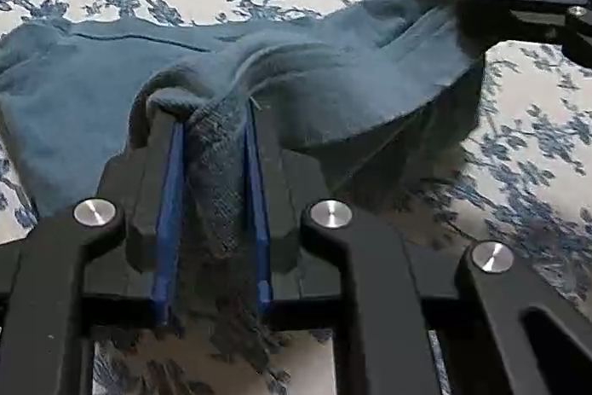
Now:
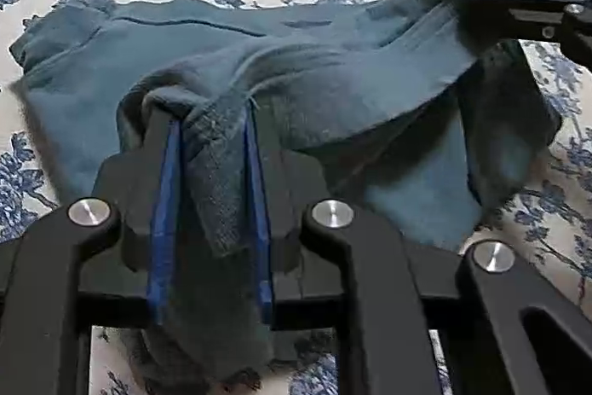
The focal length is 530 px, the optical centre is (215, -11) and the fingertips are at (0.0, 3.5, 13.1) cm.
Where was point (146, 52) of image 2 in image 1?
[96, 62]
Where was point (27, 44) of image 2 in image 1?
out of view
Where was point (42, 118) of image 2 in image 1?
[7, 117]
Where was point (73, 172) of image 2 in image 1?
[31, 159]
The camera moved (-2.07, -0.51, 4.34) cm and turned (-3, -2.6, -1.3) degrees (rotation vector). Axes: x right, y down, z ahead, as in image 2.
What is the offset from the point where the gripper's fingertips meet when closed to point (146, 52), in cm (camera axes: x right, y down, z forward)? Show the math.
Match in image 1: (96, 62)
Lens distortion: too large to triangulate
Depth by eye ≈ 20.2 cm
Right of the camera = (x − centre x) × depth ÷ focal length = (146 − 215) × 20.2 ÷ 530 = -2.6 cm
Down from the camera = (y − centre y) × depth ÷ focal length = (52 − (-11)) × 20.2 ÷ 530 = 2.4 cm
Offset = (right, down, depth) − fingertips = (-2.6, 2.4, 20.2) − (0.0, 3.5, 13.1) = (-2.6, -1.1, 7.1) cm
Would closing now pinch that exact spot? no
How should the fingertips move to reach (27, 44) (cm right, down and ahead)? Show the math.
Match in image 1: out of view, so can't triangulate
Depth by eye ≈ 21.4 cm
Right of the camera ≈ -8.0 cm
Down from the camera ≈ 2.4 cm
Offset = (right, down, depth) − fingertips = (-8.0, 2.4, 21.4) − (0.0, 3.5, 13.1) = (-8.0, -1.1, 8.3) cm
Would closing now pinch that exact spot? no
